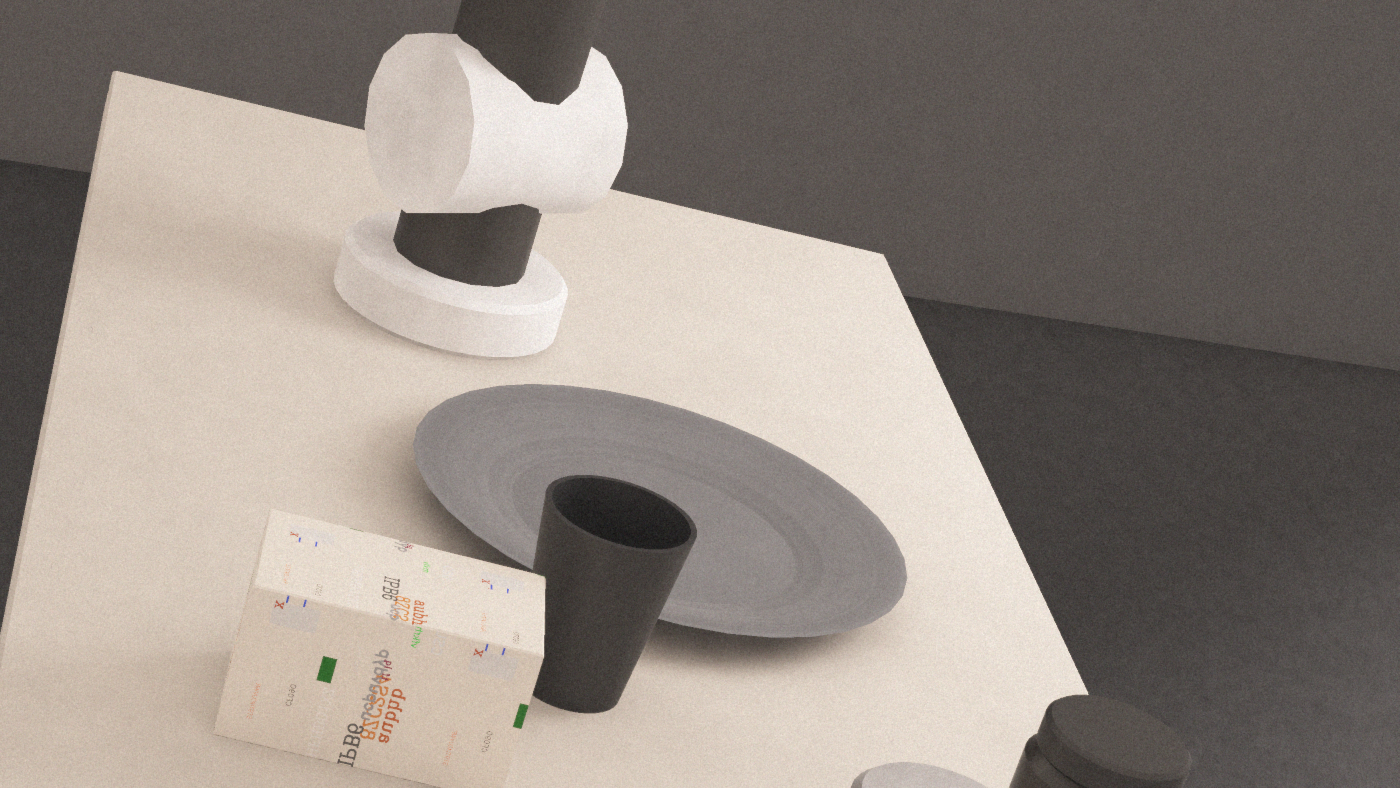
Question: Which of the cup located at [603, 584] and the plate located at [726, 476] is at the front, depth-wise?
Answer: cup

Question: Would the spot at [350, 541] be more than 60 cm from the camera in this shot?
Answer: Yes.

Question: The box located at [383, 655] is how far from the camera, in cm? Round it. Leave out the unit.
Answer: 123

Question: What depth would a depth sensor at the camera report for the spot at [309, 506], in cm? Round it. Leave out the unit.
Answer: 146

Question: What's the range from the camera to the spot at [51, 59], in cm? Round it. Leave out the unit.
Answer: 389

